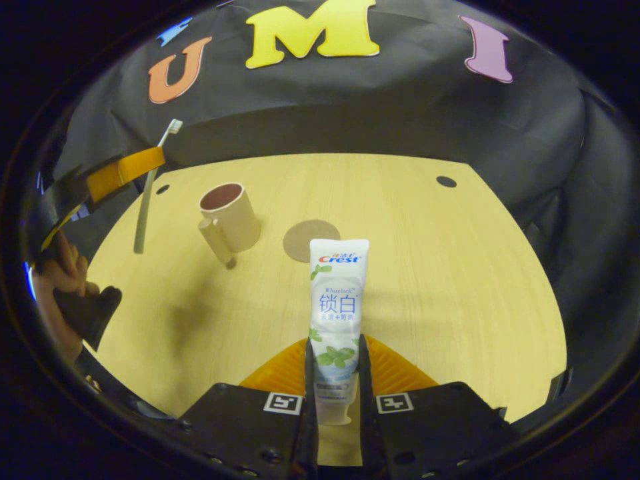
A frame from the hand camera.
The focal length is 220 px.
How far from the camera would you say point <318, 386> is, in cm? -> 10.6 centimetres
Is point <451, 157> less than 100 centimetres from the camera? -> yep
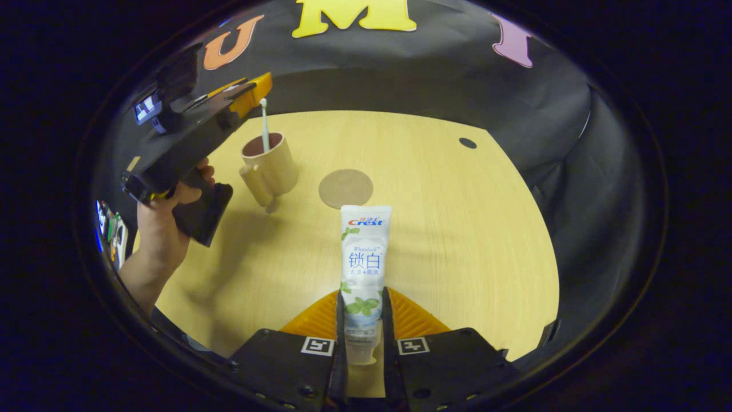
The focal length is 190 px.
How far from the camera would you say point <446, 179> is, in cm? -> 32.1 centimetres
Is point <418, 116> less than 23 centimetres from the camera? -> nope
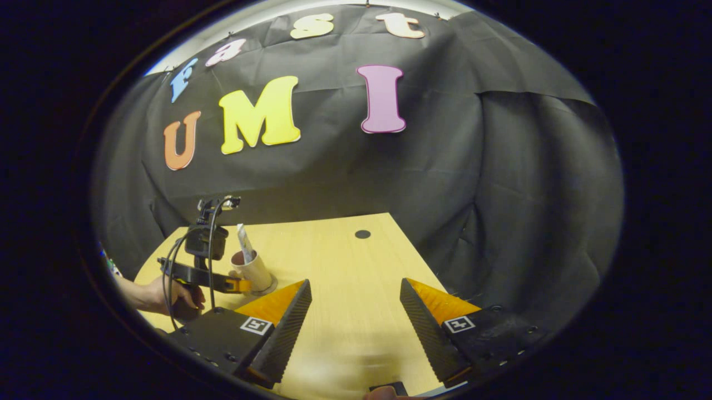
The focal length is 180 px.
How far from the camera would you say point <428, 301> is, in cm? -> 9.6 centimetres
Is point <404, 108> less than 30 centimetres from the camera? -> nope
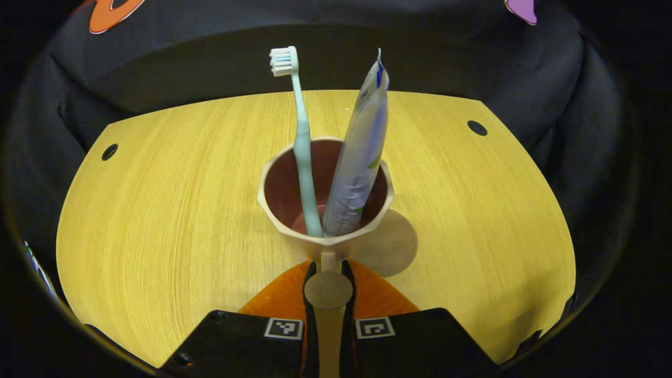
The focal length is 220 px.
How far from the camera would you say point <302, 16> is, in cm? -> 25.5 centimetres
Is point <266, 34> less than 20 centimetres from the camera? -> nope
